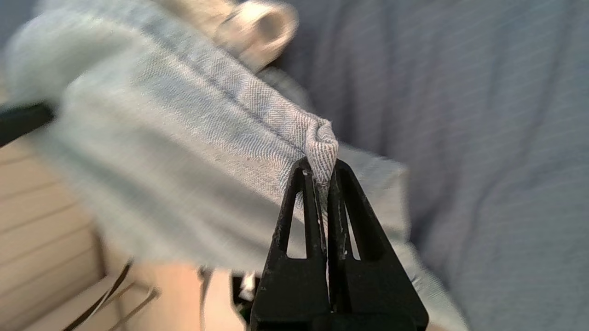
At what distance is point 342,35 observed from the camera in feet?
0.689

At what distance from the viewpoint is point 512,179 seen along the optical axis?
194 millimetres

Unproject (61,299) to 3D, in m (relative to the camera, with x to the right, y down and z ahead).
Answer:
(-1.057, 0.600, 1.336)

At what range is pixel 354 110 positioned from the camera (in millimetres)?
225

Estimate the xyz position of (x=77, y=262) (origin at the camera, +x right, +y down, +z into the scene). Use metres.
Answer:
(-1.002, 0.443, 1.359)

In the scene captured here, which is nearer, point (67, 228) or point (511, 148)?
point (511, 148)

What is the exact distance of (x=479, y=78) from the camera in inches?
7.32

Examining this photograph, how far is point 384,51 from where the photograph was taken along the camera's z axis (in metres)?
0.204

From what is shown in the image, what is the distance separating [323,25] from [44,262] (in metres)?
1.520

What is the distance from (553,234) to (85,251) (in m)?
1.697

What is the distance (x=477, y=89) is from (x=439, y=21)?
49 millimetres

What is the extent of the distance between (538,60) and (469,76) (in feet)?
0.118

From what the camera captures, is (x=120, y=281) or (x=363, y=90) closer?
(x=363, y=90)

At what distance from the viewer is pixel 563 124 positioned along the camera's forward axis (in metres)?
0.178

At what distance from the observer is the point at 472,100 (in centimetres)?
19.0

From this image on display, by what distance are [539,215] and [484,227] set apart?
33 mm

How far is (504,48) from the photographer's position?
177mm

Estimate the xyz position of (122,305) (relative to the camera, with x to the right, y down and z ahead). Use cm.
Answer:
(-91.1, 73.2, 155.4)

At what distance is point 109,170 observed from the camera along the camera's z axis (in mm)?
201

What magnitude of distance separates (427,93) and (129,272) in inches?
67.10
